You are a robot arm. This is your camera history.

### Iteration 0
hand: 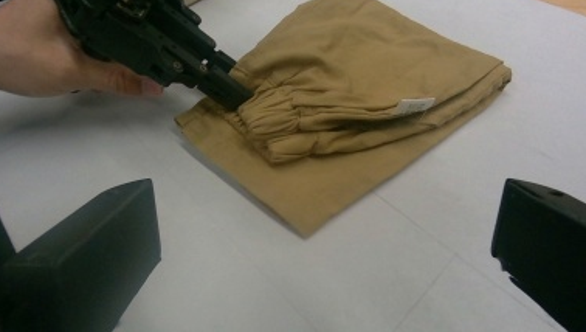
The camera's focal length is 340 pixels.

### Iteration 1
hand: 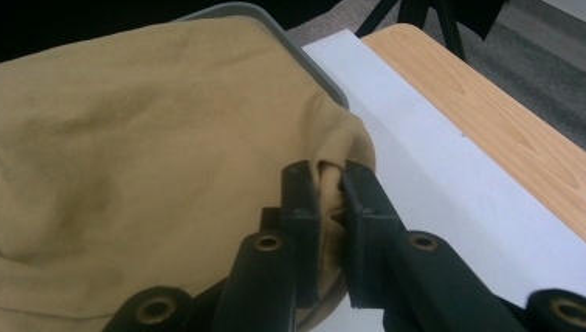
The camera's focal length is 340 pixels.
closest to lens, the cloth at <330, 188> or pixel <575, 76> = cloth at <330, 188>
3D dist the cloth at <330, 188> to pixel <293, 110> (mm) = 98
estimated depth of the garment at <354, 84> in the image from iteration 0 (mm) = 262
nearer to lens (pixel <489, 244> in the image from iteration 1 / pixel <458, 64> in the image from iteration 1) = pixel <489, 244> in the image from iteration 1
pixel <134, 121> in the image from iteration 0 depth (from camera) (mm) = 283
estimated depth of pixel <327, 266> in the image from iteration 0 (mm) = 204
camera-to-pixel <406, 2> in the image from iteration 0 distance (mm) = 363
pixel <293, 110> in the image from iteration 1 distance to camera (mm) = 185
